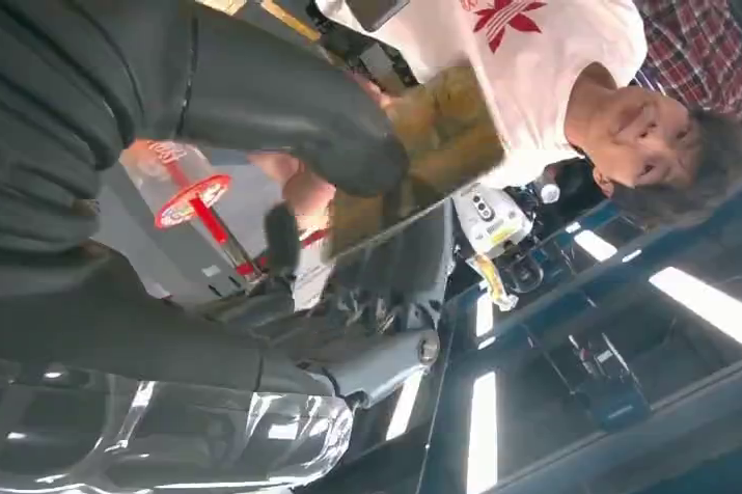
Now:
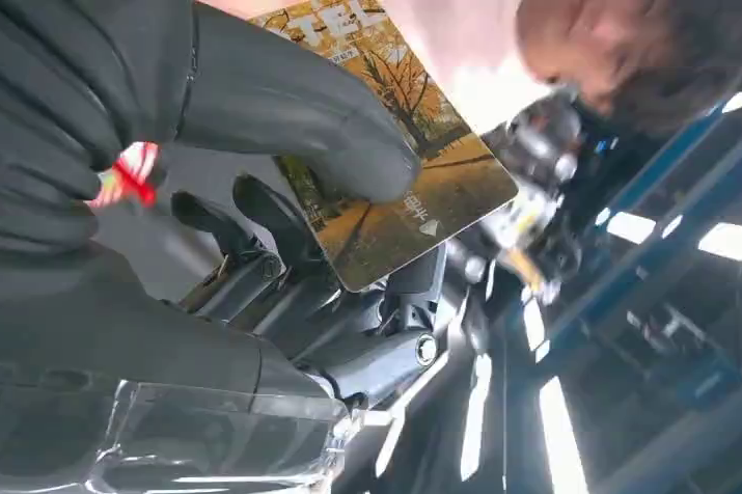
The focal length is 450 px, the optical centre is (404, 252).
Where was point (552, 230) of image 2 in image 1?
[523, 247]
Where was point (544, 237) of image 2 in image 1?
[515, 251]
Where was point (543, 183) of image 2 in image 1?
[526, 203]
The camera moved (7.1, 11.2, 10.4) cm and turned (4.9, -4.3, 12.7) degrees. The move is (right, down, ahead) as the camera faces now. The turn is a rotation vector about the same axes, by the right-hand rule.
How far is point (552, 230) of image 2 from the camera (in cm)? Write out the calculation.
Match in image 1: (523, 247)
Lens distortion: small
With the camera's turn undone = (523, 247) rotated by (-4.9, 4.3, -12.7) degrees = (560, 255)
Shift in y = 255 - 230 = 25 px
Pixels from centre = 255 - 252 = 3 px
Depth = (focal length × move down - pixels from centre × move ahead) / shift = (450 × 11.2 - 3 × 10.4) / 25 = (5040 - 31.2) / 25 = 5008.8 / 25 = 200.4 cm
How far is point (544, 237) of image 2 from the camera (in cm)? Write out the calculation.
Match in image 1: (515, 251)
Lens distortion: small
With the camera's turn undone = (515, 251) rotated by (-4.9, 4.3, -12.7) degrees = (553, 261)
Shift in y = 261 - 237 = 24 px
Pixels from centre = 261 - 252 = 9 px
Depth = (focal length × move down - pixels from centre × move ahead) / shift = (450 × 11.2 - 9 × 10.4) / 24 = (5040 - 93.6) / 24 = 4946.4 / 24 = 206.1 cm
